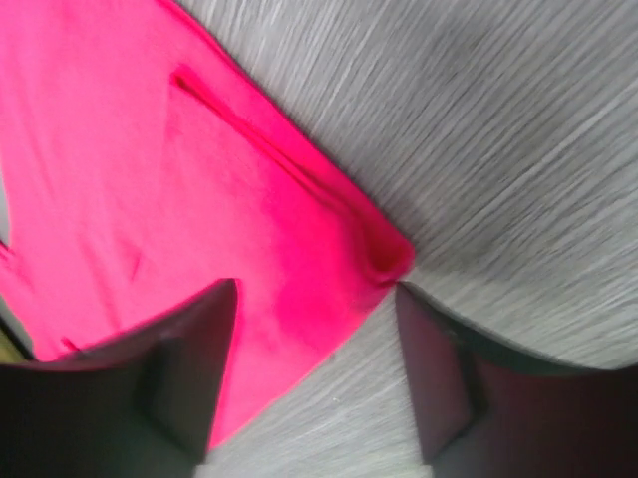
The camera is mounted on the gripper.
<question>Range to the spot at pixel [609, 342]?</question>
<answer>128mm</answer>
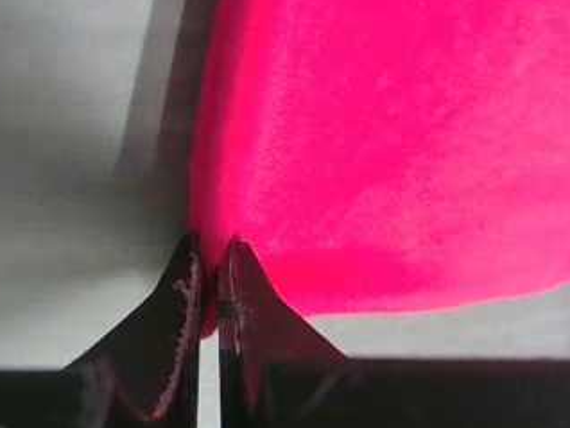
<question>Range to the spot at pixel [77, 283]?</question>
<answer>143mm</answer>
